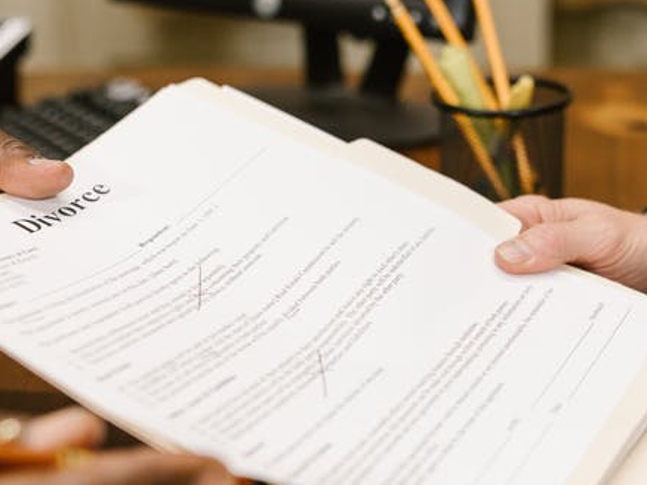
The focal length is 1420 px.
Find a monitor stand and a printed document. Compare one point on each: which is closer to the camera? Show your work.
Monitor stand: pixel (359, 101), depth: about 100.4 cm
Printed document: pixel (311, 337), depth: about 50.0 cm
Compare the depths: 50.0 < 100.4
Closer: printed document
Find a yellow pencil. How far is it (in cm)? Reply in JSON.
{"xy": [498, 67], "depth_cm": 75.2}
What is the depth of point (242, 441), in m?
0.452
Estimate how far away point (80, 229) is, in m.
0.526
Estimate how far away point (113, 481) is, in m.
0.380
